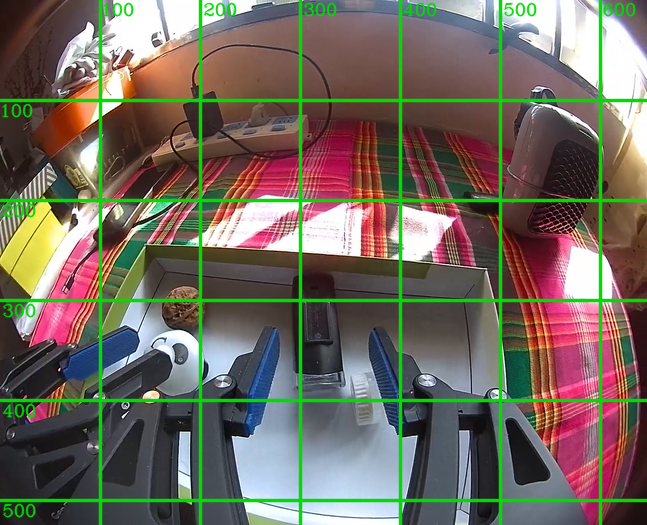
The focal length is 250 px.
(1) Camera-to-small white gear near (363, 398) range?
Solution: about 10.7 cm
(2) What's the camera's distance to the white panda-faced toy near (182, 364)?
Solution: about 12.1 cm
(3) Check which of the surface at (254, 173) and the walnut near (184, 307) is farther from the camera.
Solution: the surface at (254, 173)
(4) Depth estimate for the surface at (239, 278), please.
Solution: about 16.9 cm
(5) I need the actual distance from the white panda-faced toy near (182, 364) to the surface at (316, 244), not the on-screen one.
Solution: about 12.8 cm
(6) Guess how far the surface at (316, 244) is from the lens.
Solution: about 19.1 cm
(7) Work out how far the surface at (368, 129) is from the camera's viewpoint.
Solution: about 32.5 cm
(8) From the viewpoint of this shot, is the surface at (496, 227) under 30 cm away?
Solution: yes
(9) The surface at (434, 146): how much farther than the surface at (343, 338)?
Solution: about 14.8 cm
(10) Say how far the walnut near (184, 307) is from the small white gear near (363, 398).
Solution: about 11.5 cm
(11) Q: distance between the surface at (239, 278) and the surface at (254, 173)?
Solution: about 14.9 cm
